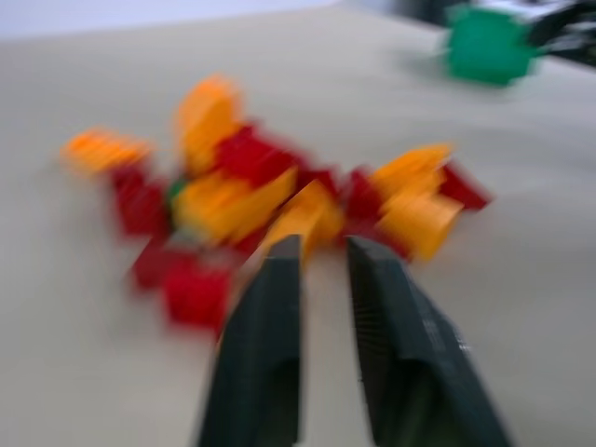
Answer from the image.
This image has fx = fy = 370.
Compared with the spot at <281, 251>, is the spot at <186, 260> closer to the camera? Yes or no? no
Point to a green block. <177, 188>
